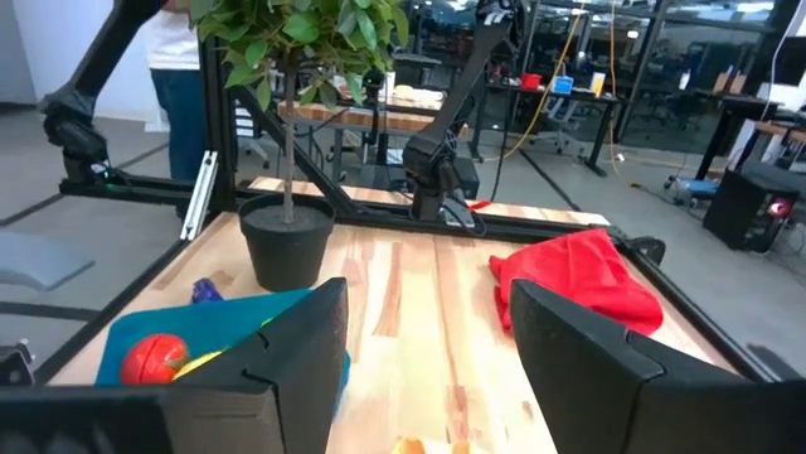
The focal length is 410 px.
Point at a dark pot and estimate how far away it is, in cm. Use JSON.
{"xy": [289, 240], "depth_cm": 47.5}
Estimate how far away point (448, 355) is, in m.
0.459
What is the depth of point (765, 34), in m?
3.767
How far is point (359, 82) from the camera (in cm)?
42.5
